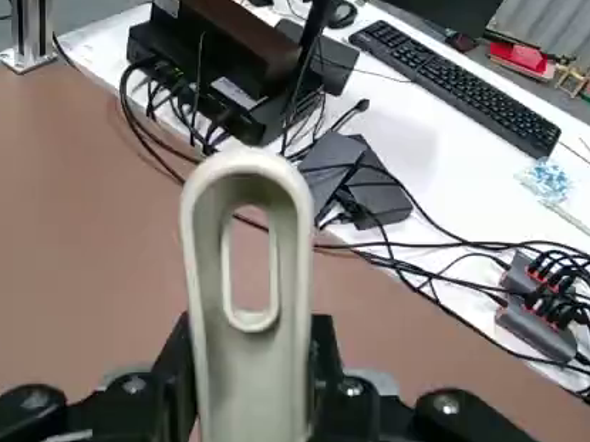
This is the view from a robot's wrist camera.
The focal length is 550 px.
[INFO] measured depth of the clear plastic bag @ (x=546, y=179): 37.1 inches
